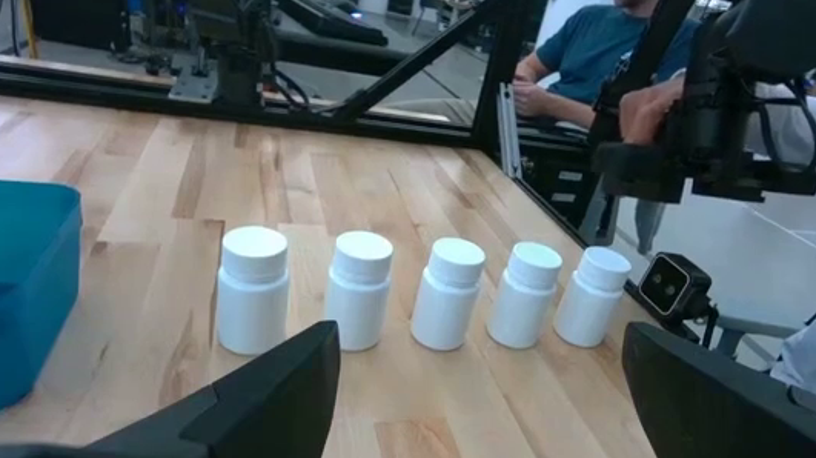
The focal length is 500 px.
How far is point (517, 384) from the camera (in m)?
0.34
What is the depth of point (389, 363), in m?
0.33
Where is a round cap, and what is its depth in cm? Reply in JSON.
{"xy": [255, 245], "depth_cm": 28.0}
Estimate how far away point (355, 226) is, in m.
0.48
